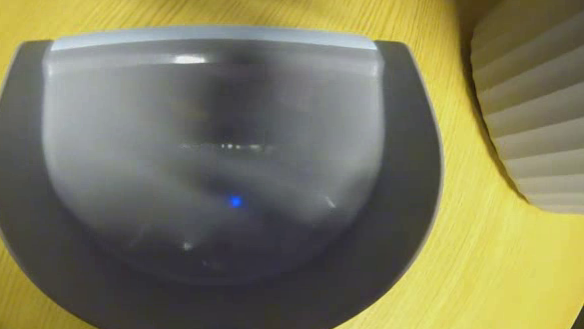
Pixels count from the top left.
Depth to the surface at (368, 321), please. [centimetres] 16.0
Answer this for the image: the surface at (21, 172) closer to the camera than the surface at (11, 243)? no
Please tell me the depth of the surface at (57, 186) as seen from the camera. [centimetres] 12.5
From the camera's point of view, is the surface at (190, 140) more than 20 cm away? no
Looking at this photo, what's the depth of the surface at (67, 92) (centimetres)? 13.2
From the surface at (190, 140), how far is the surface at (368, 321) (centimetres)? 15.0
